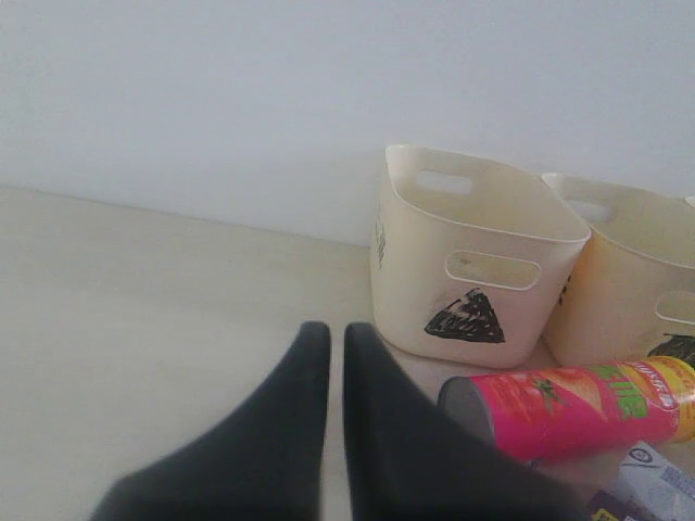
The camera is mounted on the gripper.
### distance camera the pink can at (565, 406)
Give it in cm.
The camera's distance to the pink can at (565, 406) comes out to 37.4 centimetres.

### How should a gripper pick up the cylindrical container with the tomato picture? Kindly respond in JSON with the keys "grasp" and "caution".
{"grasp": "Close the fingers across the curved sides, near the middle of its length.", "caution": "It is lying on its side and may roll if pushed."}

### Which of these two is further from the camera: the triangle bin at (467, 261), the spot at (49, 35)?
Of the two, the triangle bin at (467, 261) and the spot at (49, 35), the farther is the spot at (49, 35).

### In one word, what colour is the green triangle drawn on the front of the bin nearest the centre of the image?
Black

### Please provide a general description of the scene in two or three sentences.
Cream-coloured bins with cut-out handles stand on a pale surface against a plain, light wall. A brightly coloured cylindrical container lies on its side in front of them, with a partly visible printed item near the lower right corner. Two dark gripper fingers extend into view from the bottom of the image.

